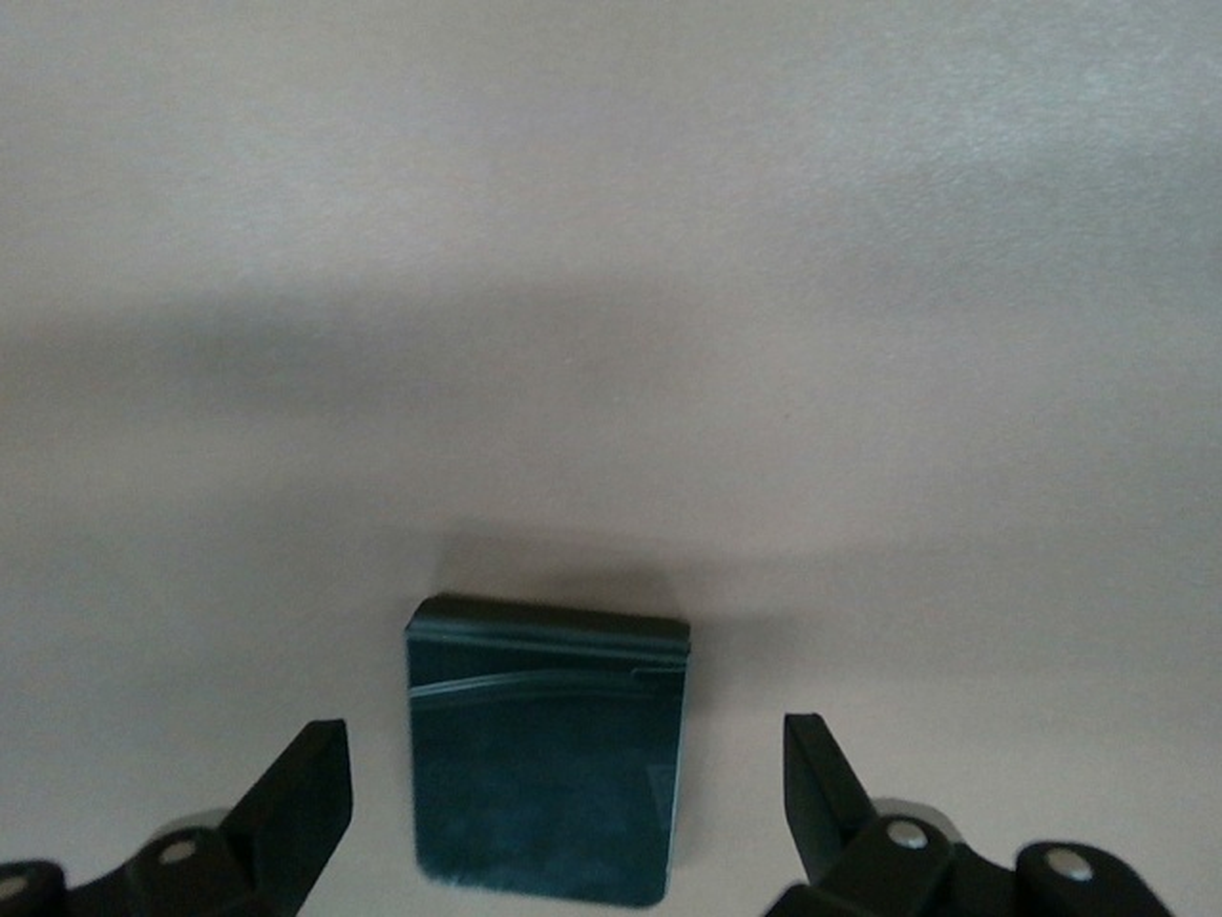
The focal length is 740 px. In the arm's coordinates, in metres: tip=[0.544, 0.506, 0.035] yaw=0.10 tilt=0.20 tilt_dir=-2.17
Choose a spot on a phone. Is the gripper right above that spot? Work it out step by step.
Phone: at (548, 757)
Going straight down, the gripper lands at: (580, 683)
Offset right in the image ≈ -0.009 m
Offset up in the image ≈ -0.022 m
Image right, in the arm's axes = (cos(yaw), sin(yaw)) = (cos(0.10), sin(0.10)) = (0.995, 0.100)
Image up, in the arm's axes = (-sin(yaw), cos(yaw)) = (-0.100, 0.995)
Move = offset right · image right + offset up · image up = -0.009 · (0.995, 0.100) + (-0.022) · (-0.100, 0.995) = (-0.007, -0.023) m
Goal = tip + move = (0.544, 0.506) + (-0.007, -0.023) = (0.537, 0.483) m
Length of the move = √((-0.007)² + (-0.023)²) = 0.024 m
Lined up (within 0.02 m)? 0.024 ≥ 0.02, so no
